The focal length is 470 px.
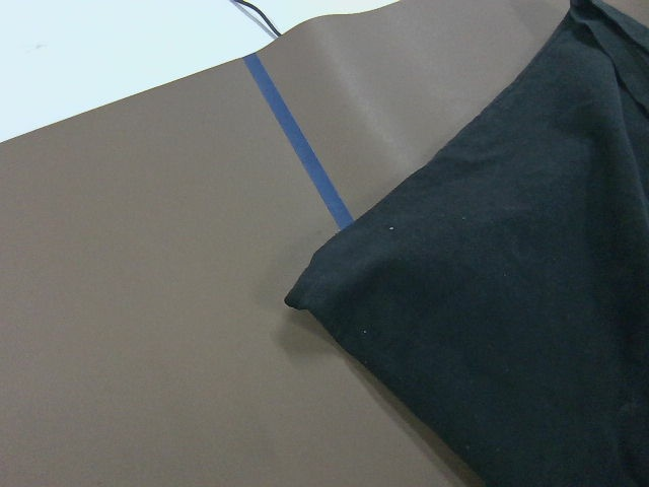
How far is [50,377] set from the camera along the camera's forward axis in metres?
0.245

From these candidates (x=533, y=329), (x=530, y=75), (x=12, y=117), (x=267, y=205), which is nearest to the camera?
(x=533, y=329)

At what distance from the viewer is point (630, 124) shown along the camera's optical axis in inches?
12.36

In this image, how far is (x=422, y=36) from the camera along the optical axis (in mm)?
343

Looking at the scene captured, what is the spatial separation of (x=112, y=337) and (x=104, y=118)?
14.5 cm

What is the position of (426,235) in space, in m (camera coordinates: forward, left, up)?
(0.262, -0.056, 0.006)

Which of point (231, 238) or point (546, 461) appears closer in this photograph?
point (546, 461)

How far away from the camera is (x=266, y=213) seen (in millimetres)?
285

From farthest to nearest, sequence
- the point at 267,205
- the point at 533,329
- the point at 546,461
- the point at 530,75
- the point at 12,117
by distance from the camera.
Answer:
the point at 12,117, the point at 530,75, the point at 267,205, the point at 533,329, the point at 546,461

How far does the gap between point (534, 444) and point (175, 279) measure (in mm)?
208

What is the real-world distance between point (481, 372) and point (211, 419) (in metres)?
0.142

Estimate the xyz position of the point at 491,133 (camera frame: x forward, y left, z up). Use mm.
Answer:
(303, -107, 72)

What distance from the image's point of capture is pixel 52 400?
9.47 inches

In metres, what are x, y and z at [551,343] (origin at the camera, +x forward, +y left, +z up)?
(0.256, -0.123, -0.053)

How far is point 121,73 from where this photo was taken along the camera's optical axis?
0.445 meters

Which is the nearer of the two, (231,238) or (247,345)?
(247,345)

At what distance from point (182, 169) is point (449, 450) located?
22.1cm

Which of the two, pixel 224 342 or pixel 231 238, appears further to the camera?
pixel 231 238

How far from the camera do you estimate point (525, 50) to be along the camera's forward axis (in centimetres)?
34.3

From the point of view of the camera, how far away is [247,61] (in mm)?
327

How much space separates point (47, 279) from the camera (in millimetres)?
265

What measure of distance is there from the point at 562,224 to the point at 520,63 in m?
0.131

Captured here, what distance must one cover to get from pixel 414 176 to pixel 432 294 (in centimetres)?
7.5
